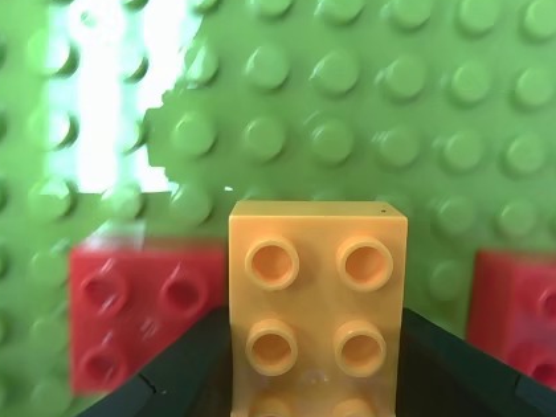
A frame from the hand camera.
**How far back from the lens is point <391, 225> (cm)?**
9.5 centimeters

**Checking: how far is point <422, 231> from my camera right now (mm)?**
131 millimeters

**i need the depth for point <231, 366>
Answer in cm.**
9.1 centimeters

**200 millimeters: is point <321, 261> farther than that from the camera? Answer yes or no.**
no

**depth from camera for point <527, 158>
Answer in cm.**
13.0 centimeters

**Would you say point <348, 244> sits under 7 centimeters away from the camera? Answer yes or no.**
no

